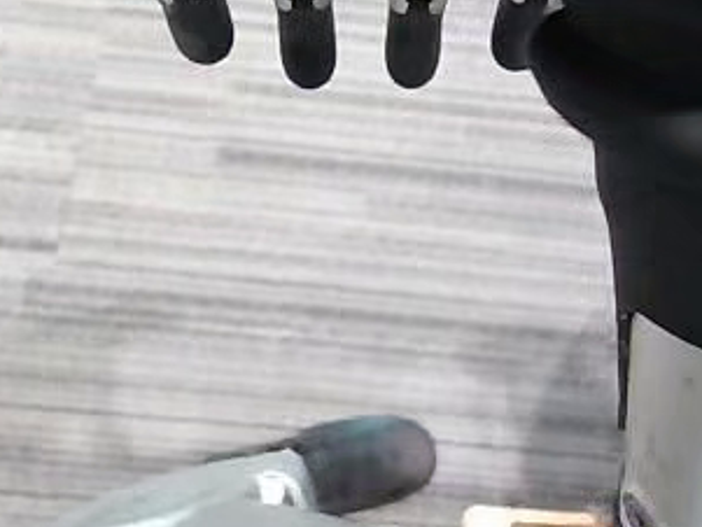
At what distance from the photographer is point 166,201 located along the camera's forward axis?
61.5 cm

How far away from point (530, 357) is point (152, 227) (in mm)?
336

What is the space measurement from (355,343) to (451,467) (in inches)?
4.78

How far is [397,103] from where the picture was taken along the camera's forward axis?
0.64 meters

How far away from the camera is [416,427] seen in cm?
54.8

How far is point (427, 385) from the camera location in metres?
0.56

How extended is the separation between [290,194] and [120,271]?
0.512ft

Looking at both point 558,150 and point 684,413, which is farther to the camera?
point 558,150

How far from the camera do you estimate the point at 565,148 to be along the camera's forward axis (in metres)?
0.63

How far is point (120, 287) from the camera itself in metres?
0.59

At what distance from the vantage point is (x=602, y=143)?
7.5 cm

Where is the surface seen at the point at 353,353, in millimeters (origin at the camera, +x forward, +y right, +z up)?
(571, 3, -73)

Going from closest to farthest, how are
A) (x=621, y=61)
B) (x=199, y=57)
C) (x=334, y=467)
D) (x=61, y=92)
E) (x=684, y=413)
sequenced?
(x=621, y=61)
(x=684, y=413)
(x=199, y=57)
(x=334, y=467)
(x=61, y=92)

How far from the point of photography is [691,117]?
64mm

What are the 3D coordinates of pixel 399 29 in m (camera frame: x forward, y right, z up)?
(0.180, 0.013, 0.060)

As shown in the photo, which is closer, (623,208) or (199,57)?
(623,208)

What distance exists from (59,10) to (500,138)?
17.02 inches

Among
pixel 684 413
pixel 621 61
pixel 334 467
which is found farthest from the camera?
pixel 334 467

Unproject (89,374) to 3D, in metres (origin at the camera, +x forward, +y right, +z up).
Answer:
(0.573, -0.208, -0.088)

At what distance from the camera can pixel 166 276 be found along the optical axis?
595 mm

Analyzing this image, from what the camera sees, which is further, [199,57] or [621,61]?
[199,57]

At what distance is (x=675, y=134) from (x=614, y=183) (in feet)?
0.05

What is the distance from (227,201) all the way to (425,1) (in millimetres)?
462
